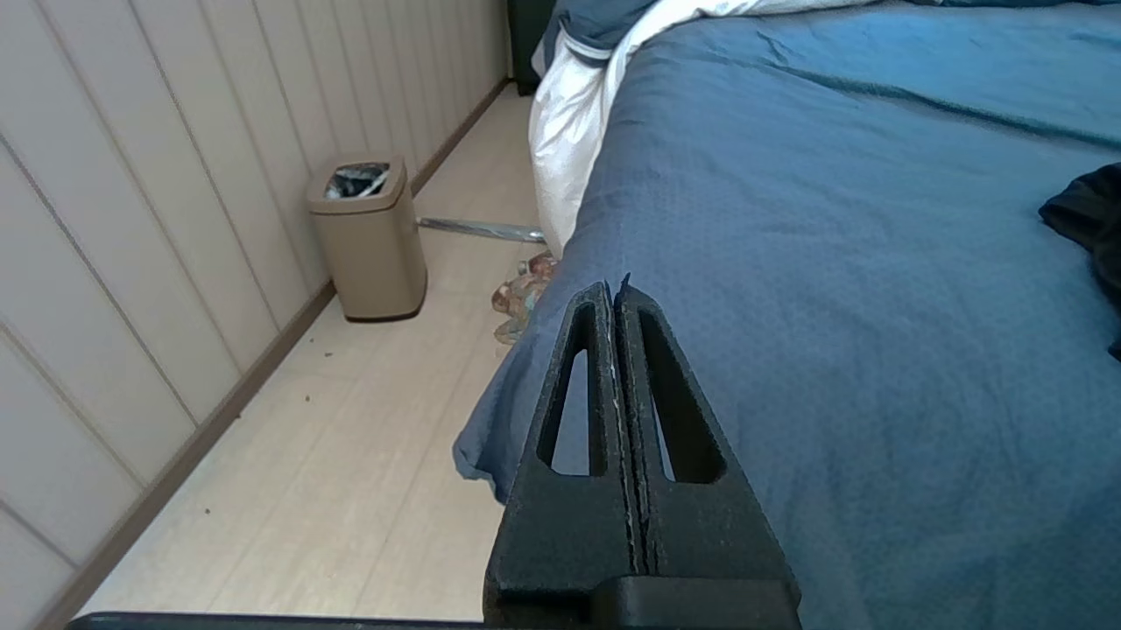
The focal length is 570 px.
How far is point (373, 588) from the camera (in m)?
0.69
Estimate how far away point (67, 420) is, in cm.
65.7
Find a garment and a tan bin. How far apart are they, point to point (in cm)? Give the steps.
Garment: at (1080, 213), depth ~ 35.7 cm
Tan bin: at (363, 224), depth ~ 94.7 cm
Gap across the image ~ 66.7 cm
Depth gap = 94.7 - 35.7 = 59.0 cm
Distance = sqrt(gap across the image**2 + depth gap**2) = sqrt(66.7**2 + 59.0**2) = 89.0 cm
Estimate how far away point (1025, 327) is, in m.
0.31
